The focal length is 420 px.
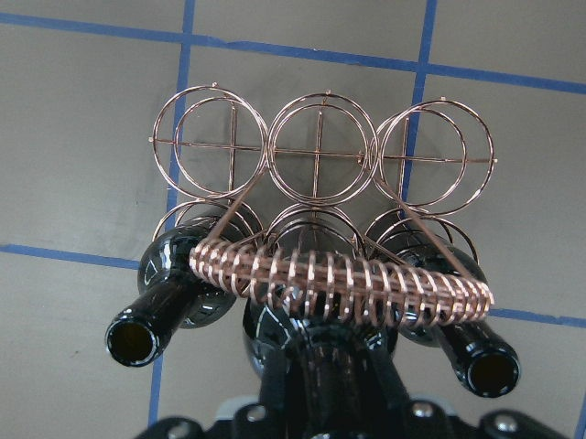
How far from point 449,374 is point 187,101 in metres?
0.403

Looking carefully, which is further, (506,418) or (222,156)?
(222,156)

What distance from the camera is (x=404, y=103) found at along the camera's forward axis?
0.423 metres

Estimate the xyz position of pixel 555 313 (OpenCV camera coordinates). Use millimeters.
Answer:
(274, 103, 449)

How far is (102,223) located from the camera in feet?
1.479

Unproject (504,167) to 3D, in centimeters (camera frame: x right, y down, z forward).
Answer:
(20.9, -5.0, 42.9)

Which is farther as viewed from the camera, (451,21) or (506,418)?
(451,21)

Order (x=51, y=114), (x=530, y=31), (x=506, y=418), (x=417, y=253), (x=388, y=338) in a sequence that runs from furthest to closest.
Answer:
(x=51, y=114), (x=530, y=31), (x=417, y=253), (x=388, y=338), (x=506, y=418)

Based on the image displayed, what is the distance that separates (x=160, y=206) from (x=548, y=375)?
45.6 cm

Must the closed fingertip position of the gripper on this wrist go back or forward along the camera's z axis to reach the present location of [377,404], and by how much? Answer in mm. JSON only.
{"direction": "back", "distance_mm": 42}

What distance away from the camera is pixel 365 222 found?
1.435 feet

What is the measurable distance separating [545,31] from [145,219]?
1.458 feet

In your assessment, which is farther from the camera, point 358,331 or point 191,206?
point 191,206

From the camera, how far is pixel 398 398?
117 millimetres

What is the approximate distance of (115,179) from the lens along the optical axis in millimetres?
444

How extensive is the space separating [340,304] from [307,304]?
1.1 centimetres

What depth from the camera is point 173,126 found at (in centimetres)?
43.3

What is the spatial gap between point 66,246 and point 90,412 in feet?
0.638

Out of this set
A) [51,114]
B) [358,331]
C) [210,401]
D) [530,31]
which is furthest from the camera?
[210,401]

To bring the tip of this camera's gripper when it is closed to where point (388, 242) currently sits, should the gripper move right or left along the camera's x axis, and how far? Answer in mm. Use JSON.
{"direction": "right", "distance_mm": 60}

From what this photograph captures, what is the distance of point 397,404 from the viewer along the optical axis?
114 millimetres

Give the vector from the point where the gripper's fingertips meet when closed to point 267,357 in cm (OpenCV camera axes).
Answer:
(-2.2, -1.1, -1.1)

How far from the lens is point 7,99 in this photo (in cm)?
43.5

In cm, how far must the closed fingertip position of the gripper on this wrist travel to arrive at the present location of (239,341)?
32.4

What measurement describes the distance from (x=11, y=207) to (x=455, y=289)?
0.482m

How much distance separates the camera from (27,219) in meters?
0.453

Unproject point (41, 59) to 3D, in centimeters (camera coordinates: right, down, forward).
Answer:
(-26.1, -16.0, 42.8)
